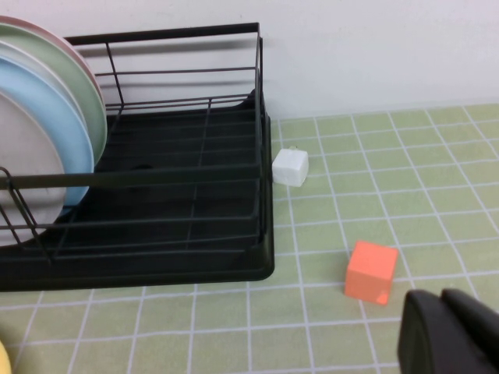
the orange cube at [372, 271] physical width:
1.5 in
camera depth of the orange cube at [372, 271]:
16.1 in
